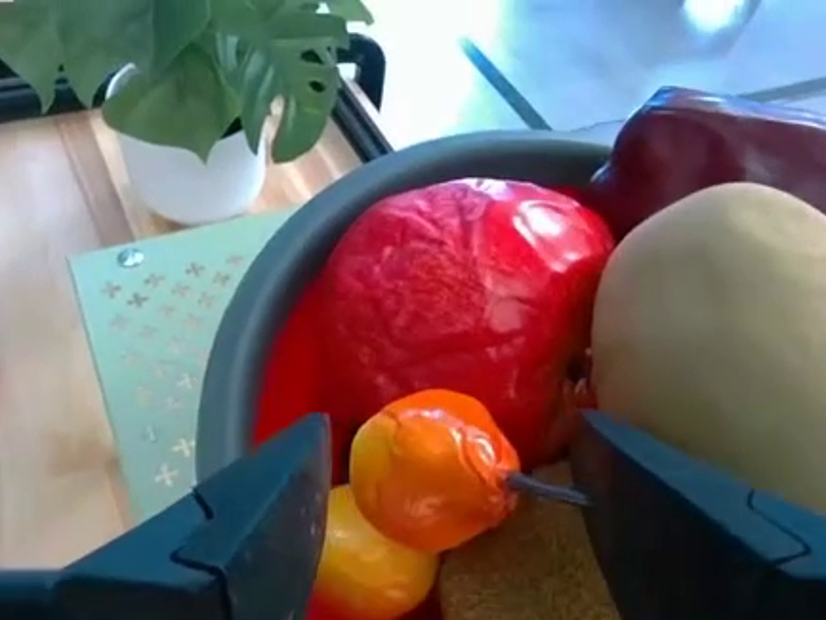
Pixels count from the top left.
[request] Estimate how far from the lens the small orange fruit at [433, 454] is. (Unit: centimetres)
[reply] 11.7
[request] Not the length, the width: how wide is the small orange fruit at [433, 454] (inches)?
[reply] 1.2
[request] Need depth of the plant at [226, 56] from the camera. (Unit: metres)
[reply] 0.273
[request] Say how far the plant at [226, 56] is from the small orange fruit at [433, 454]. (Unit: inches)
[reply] 9.1
